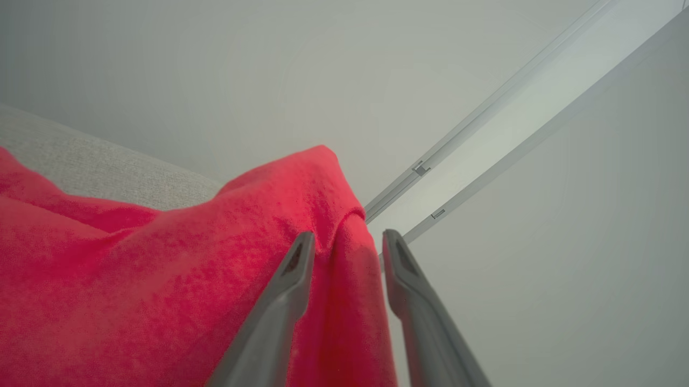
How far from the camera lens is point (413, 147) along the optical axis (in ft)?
2.042

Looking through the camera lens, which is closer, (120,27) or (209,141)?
(120,27)

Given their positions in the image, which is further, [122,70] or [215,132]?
[215,132]

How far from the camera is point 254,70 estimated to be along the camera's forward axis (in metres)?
0.416

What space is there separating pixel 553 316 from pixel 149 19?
849 millimetres

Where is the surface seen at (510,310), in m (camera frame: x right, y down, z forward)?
(0.363, 0.210, 0.572)

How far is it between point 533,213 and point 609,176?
143mm

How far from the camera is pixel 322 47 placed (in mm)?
421

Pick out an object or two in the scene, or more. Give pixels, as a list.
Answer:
- garment (161,279)

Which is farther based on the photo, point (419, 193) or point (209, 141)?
point (419, 193)

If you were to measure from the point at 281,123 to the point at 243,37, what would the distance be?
0.474ft

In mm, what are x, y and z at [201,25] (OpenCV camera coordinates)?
(-197, -262, 356)

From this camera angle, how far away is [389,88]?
1.655 ft

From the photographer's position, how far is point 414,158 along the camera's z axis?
0.653m

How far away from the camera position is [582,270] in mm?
498

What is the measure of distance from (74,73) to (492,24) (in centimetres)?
67.5

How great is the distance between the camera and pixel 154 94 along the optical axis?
1.308ft

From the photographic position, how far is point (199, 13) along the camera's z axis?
0.347 metres
